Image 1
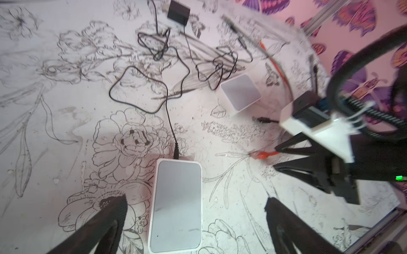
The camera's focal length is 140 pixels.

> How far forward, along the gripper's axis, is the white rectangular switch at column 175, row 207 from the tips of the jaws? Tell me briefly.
Approximately 6.2 centimetres.
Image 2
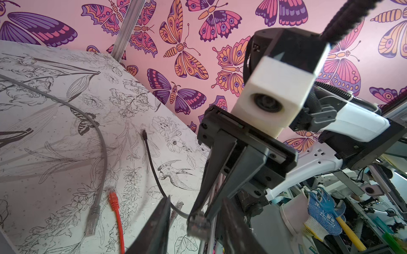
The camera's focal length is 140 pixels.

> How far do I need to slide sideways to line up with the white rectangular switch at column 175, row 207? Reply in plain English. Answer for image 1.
2.4 centimetres left to line up with the white rectangular switch at column 175, row 207.
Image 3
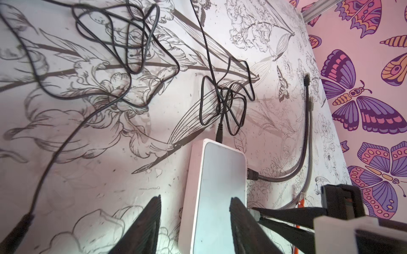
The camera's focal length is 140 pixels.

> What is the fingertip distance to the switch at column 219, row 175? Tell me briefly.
My estimate: 6.4 centimetres.
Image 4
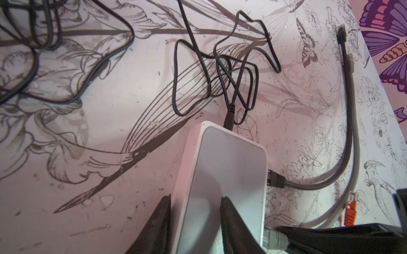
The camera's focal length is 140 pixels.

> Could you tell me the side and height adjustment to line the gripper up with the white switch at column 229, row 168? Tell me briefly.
About 2.5 centimetres right and 1.8 centimetres up.
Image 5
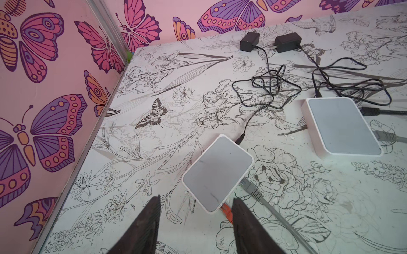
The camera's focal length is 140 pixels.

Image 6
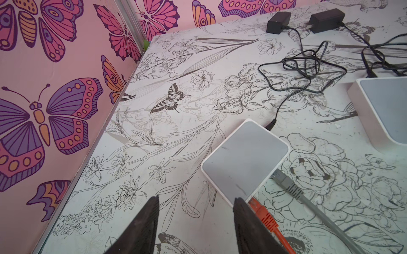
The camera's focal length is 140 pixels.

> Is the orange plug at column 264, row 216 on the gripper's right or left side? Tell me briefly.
Going by the photo, right.
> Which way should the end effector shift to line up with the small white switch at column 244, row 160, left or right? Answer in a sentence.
The answer is right.
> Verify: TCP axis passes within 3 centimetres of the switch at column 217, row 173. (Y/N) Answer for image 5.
N
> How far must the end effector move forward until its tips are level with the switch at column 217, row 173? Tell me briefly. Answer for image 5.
About 10.1 centimetres, forward only.
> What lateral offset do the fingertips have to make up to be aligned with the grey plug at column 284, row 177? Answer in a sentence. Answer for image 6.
That's 10.7 centimetres right.
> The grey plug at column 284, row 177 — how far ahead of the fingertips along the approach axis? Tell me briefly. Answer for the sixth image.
Looks like 6.2 centimetres.
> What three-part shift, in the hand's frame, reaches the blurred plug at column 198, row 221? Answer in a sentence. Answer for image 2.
Travel 0.3 centimetres right, 2.6 centimetres down and 0.6 centimetres forward.
